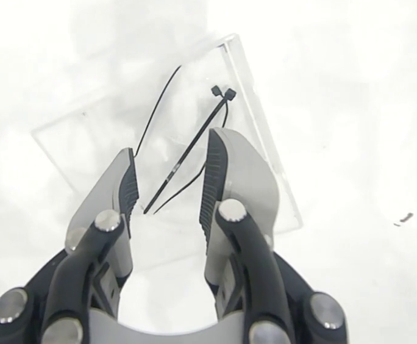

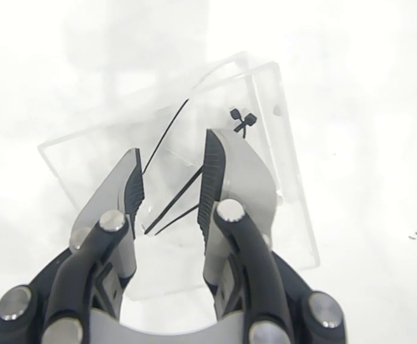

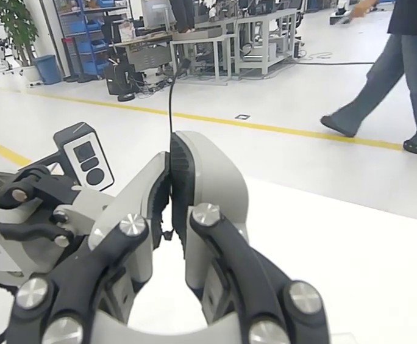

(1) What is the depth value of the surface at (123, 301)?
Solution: roughly 82 mm
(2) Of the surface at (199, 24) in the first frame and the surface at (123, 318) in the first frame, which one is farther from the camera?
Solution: the surface at (123, 318) in the first frame
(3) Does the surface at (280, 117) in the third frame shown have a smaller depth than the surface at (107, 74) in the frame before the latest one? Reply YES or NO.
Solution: NO
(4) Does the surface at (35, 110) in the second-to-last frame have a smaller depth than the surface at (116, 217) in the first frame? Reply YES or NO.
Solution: NO
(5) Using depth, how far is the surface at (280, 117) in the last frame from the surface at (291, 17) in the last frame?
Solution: roughly 2367 mm
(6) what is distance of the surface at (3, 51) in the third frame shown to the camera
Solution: roughly 4978 mm
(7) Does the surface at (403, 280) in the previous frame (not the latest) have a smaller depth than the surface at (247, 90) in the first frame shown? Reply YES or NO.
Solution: NO
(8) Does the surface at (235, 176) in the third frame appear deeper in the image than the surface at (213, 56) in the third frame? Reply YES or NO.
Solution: NO
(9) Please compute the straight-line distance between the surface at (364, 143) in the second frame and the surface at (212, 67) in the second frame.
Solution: roughly 88 mm
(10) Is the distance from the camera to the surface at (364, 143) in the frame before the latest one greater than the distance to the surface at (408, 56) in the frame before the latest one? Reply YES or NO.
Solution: YES
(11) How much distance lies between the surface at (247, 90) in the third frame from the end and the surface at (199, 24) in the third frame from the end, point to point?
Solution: roughly 41 mm
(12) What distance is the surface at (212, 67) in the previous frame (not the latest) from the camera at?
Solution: roughly 127 mm
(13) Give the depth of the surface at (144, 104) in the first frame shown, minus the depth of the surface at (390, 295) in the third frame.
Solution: -245 mm
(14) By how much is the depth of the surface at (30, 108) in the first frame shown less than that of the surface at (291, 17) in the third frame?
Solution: 3924 mm
